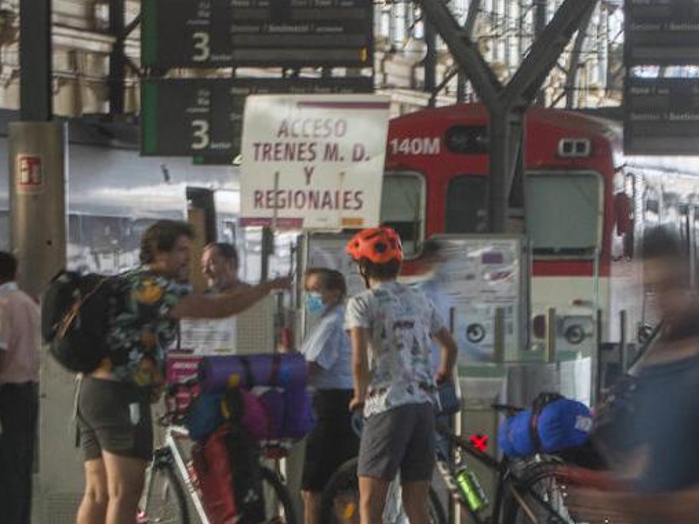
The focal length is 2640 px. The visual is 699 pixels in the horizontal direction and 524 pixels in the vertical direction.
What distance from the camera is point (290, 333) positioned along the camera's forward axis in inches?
679

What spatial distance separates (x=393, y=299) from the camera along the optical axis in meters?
11.6

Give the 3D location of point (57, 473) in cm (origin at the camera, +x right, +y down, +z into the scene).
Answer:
(-157, 113, 1413)

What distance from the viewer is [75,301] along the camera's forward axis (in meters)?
12.0

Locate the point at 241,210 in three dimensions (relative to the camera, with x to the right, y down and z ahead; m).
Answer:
(-0.60, -0.29, 14.79)

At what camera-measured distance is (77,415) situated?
12.1 metres

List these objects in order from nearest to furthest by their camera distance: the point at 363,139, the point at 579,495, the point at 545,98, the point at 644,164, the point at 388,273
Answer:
the point at 579,495 < the point at 388,273 < the point at 363,139 < the point at 644,164 < the point at 545,98

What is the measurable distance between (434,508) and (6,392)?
128 inches

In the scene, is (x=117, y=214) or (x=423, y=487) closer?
(x=423, y=487)

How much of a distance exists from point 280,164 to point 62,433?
1.91m

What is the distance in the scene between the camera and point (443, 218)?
26601 millimetres

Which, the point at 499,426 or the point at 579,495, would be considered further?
the point at 499,426

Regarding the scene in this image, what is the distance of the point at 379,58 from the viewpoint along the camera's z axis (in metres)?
55.7

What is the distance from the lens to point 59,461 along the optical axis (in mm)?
14114

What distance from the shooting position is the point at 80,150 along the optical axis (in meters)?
30.9

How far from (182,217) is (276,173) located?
1916 centimetres

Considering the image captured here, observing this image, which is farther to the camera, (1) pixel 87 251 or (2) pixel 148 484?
(1) pixel 87 251

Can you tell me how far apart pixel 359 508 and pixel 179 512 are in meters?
1.11

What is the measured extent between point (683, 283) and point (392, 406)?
4.67 meters

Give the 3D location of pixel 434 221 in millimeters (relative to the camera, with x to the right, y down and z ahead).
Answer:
(861, -410, 26631)

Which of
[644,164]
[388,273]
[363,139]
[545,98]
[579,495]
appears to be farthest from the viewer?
[545,98]

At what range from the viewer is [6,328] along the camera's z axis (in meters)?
14.5

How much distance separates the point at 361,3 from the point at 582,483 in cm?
1779
